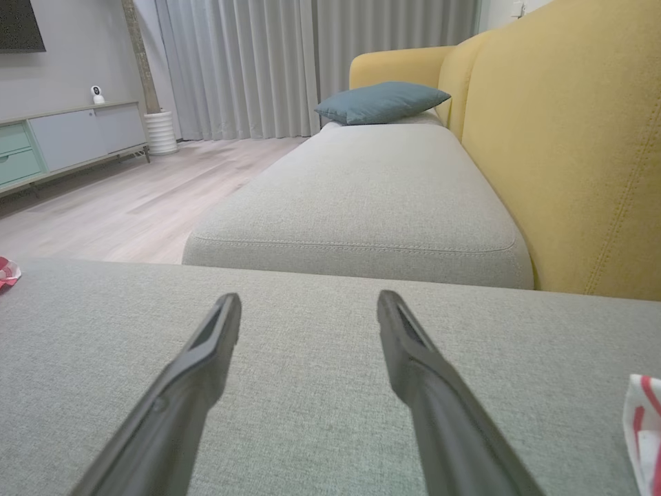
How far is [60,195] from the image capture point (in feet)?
6.95

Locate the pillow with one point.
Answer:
(379, 102)

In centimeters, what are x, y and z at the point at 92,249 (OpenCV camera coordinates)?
(-98.3, 0.4, 132.5)

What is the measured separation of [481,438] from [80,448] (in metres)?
0.21

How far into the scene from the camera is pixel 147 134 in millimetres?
3063

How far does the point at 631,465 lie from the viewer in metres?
0.15

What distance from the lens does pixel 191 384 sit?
6.9cm

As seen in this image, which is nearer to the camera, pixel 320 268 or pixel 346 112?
pixel 320 268

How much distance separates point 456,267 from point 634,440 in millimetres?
325

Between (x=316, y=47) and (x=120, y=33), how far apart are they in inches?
69.03

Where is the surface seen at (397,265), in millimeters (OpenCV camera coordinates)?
(93, 25, 481)

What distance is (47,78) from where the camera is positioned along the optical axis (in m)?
2.29

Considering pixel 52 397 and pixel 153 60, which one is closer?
pixel 52 397

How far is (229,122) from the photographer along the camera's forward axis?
3.79 meters

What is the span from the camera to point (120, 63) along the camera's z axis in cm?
294.2

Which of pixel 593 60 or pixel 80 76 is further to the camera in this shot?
pixel 80 76

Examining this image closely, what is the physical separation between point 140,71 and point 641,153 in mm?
3731

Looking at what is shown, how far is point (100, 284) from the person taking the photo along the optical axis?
0.34 m
